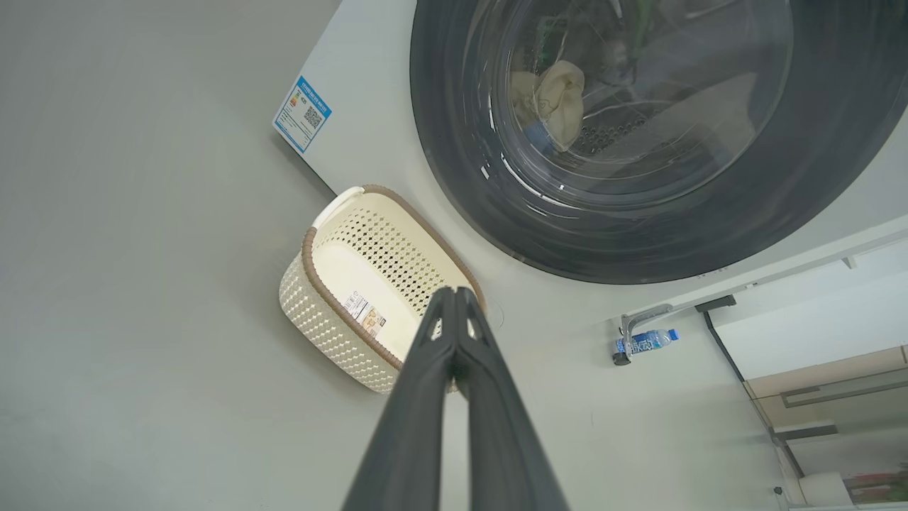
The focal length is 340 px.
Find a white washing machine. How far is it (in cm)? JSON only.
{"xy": [644, 150], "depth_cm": 44.4}
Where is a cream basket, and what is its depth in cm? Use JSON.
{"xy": [373, 263], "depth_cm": 60.6}
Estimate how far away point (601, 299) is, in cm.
52.8
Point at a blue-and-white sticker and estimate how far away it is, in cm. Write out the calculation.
Location: (303, 114)
Edge pixels: (285, 103), (320, 128)
Size in the image = √((320 - 285)² + (128 - 103)²) = 43 px
Actual size ≈ 6.9 cm
Depth = focal length · actual size / size in the image = 340 · 6.9 / 43 = 54.6 cm
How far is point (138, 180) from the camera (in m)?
0.42
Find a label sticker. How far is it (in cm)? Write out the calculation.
Location: (370, 314)
Edge pixels: (349, 297), (380, 329)
Size in the image = √((380 - 349)² + (329 - 297)²) = 45 px
Actual size ≈ 7.3 cm
Depth = focal length · actual size / size in the image = 340 · 7.3 / 45 = 55.2 cm
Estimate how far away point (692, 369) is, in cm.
201.8
